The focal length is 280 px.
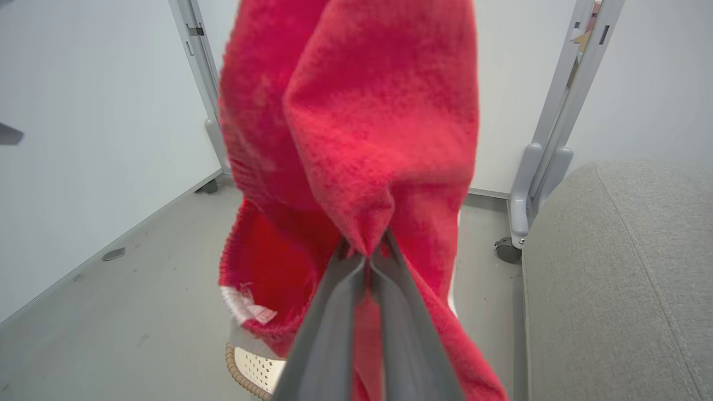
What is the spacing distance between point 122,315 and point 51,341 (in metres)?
0.145

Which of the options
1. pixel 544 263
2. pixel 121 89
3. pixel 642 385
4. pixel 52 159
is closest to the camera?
pixel 642 385

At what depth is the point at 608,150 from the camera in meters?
0.632

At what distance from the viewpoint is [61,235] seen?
1.907 ft

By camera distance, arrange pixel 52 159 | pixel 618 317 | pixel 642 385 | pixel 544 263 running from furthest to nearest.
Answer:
pixel 52 159, pixel 544 263, pixel 618 317, pixel 642 385

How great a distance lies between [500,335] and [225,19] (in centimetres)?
104.1

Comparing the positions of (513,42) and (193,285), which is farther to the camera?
(193,285)

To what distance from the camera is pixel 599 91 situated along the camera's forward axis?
1.898 feet

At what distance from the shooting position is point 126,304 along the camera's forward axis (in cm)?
63.4

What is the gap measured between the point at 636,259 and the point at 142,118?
962 mm

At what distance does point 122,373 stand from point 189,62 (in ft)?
2.507

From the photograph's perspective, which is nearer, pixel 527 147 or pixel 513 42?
pixel 513 42

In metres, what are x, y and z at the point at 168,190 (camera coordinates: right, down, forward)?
(-0.544, -0.029, 0.790)

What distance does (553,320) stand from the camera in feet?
1.130

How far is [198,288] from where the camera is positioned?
0.665m

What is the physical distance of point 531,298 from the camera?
44.1 centimetres

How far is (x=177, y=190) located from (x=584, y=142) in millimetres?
1091

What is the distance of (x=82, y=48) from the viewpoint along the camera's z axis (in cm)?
54.3

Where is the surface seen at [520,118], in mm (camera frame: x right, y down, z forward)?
(396, -198, 665)

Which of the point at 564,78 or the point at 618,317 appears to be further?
the point at 564,78

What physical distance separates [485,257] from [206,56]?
100.7cm

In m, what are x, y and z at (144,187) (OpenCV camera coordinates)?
(-0.565, -0.034, 0.725)

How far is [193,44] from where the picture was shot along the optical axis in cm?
78.6
